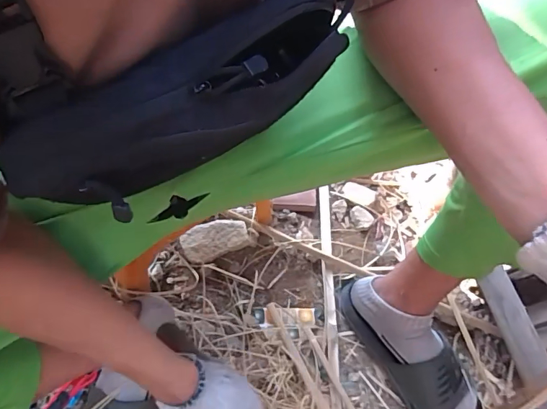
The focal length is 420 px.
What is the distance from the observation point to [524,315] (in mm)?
674

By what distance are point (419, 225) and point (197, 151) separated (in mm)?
683

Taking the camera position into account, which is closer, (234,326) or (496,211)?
(496,211)

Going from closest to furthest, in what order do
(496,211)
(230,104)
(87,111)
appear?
(87,111)
(230,104)
(496,211)

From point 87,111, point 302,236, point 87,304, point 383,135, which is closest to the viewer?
point 87,111

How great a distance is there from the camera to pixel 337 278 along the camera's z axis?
788 millimetres

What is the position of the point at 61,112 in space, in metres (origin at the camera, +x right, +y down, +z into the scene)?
(-0.118, -0.051, 0.221)

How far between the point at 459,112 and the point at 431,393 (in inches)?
18.81

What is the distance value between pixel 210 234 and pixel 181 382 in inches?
13.97

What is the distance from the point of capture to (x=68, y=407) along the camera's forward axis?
1.963ft

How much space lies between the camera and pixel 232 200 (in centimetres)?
46.1

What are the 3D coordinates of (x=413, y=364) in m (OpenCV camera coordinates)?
(0.206, 0.241, 0.677)

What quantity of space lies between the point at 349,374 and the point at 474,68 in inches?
20.92

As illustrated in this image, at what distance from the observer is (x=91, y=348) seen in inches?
14.07

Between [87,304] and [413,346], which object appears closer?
[87,304]

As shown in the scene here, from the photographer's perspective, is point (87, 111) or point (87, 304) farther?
point (87, 304)

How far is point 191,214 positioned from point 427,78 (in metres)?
0.261

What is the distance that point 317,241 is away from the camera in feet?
2.655

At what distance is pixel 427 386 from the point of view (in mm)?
661

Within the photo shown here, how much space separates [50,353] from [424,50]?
1.671ft

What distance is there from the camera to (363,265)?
0.817 m

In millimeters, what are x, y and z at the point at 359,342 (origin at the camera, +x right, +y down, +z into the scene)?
(141, 232, 745)

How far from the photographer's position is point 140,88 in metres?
0.243
